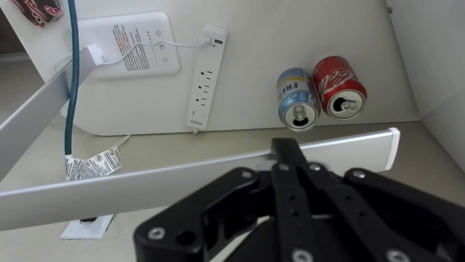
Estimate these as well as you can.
Width across the power strip at pixel (207, 78), please.
4.4 centimetres
please estimate depth for the power strip at pixel (207, 78)
49.1 centimetres
